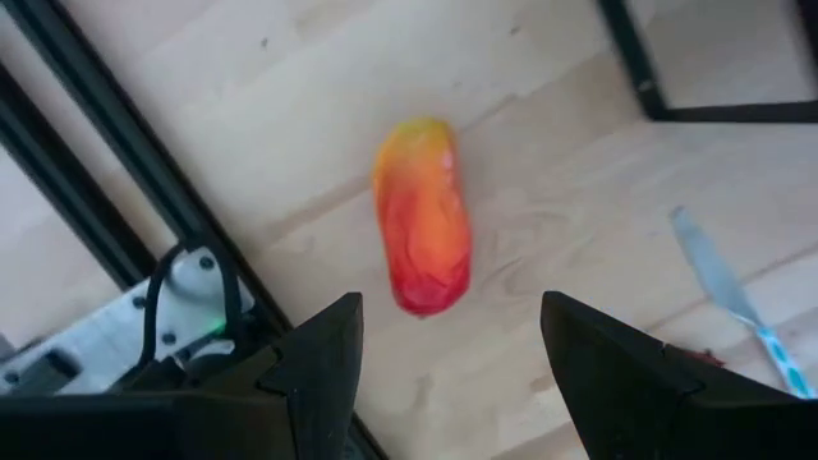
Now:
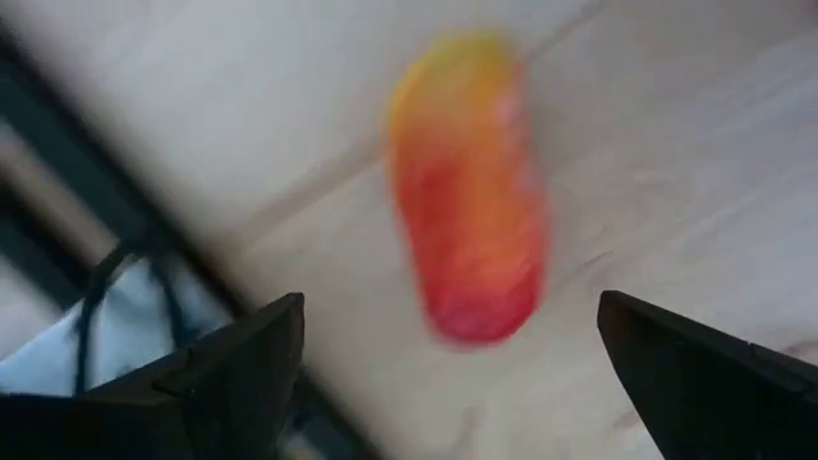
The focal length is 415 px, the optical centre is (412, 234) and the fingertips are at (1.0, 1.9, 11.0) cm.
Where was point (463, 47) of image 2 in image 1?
[421, 124]
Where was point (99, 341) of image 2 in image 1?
[158, 313]
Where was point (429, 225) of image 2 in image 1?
[397, 234]
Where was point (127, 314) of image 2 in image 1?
[179, 292]
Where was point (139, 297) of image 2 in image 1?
[190, 279]
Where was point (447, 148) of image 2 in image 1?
[410, 184]
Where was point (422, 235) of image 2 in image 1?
[392, 241]
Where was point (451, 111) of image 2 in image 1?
[413, 162]
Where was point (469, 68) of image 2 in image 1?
[425, 136]
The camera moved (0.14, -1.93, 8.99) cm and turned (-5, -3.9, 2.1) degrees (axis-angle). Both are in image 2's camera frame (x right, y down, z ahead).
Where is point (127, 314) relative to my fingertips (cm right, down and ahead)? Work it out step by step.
In image 1: (179, 292)
Lens distortion: small
With the camera's turn undone = (179, 292) rotated by (5, 3.9, -2.1) degrees = (218, 262)
Shift in x = 218 - 127 = 91 px
Pixels from centre = 218 - 412 = -194 px
Depth = (focal length * move right - pixels from centre * move ahead) / shift = (415 * 0.14 - (-194) * 8.99) / 91 = (58.1 - (-1744.06)) / 91 = 1802.16 / 91 = 19.8 cm
Right of the camera ~ -13.8 cm
Down from the camera ~ 3.9 cm
Offset = (right, down, depth) - fingertips = (-13.8, 3.9, 19.8) - (1.0, 1.9, 11.0) = (-14.8, 2.0, 8.8) cm
Between the fingers? no
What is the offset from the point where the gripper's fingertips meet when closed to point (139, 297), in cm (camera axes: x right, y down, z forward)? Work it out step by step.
In image 1: (190, 279)
Lens distortion: small
With the camera's turn undone = (190, 279) rotated by (5, 3.9, -2.1) degrees = (227, 249)
Shift in x = 227 - 139 = 88 px
Pixels from centre = 227 - 412 = -185 px
Depth = (focal length * move right - pixels from centre * move ahead) / shift = (415 * 0.14 - (-185) * 8.99) / 88 = (58.1 - (-1663.15)) / 88 = 1721.25 / 88 = 19.6 cm
Right of the camera = (x - centre x) * depth / focal length = (139 - 412) * 19.6 / 415 = -12.9 cm
Down from the camera = (y - centre y) * depth / focal length = (297 - 234) * 19.6 / 415 = 3.0 cm
Offset = (right, down, depth) - fingertips = (-12.9, 3.0, 19.6) - (1.0, 1.9, 11.0) = (-13.9, 1.1, 8.6) cm
Between the fingers? no
